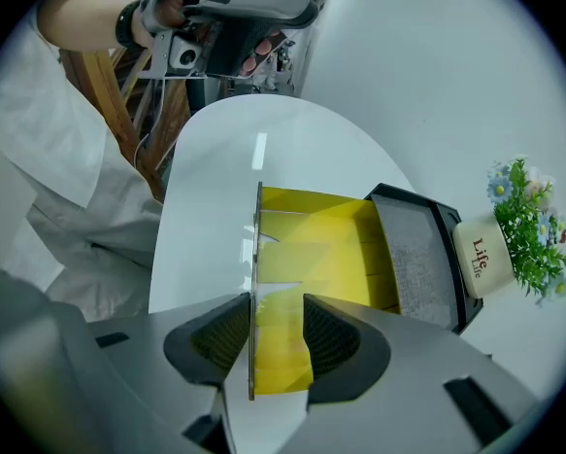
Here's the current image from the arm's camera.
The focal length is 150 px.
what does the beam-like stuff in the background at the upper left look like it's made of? wood, by the look of it
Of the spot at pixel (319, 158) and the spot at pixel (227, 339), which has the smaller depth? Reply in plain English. The nearer to the camera, of the spot at pixel (319, 158) and the spot at pixel (227, 339), is the spot at pixel (227, 339).
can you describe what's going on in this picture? a gripper's dark jaws are reaching toward an open yellow compartment on a white table, with a grey and black section attached to it. a small pot of flowers sits off to the right. at the upper left, someone in light clothing is holding a dark device.
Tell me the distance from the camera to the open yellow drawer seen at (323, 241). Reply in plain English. The open yellow drawer seen at (323, 241) lies at roughly 7.0 inches from the camera.
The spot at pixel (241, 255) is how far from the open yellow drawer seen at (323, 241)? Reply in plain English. As the crow flies, the open yellow drawer seen at (323, 241) to the spot at pixel (241, 255) is 4.0 inches.
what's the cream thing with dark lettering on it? it's a pot holding a small flowering plant.
